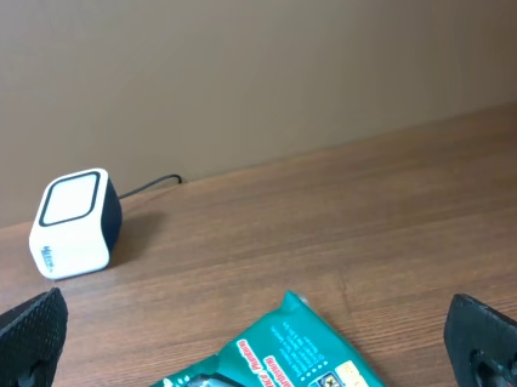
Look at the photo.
**Question:** If this image were spun half a turn, would the gripper appear right of the scanner located at (74, 239)?
**Answer:** no

**Question:** Ranked by vertical place in the image, with rank 1 nearest the top edge, which of the scanner located at (74, 239) or the pouch located at (290, 357) has the lower-numbered rank?
**Answer:** the scanner

**Question:** If a laser pointer's dot moved from the scanner located at (74, 239) to the pouch located at (290, 357) on a screen displaying this picture, would it travel left or right?
**Answer:** right

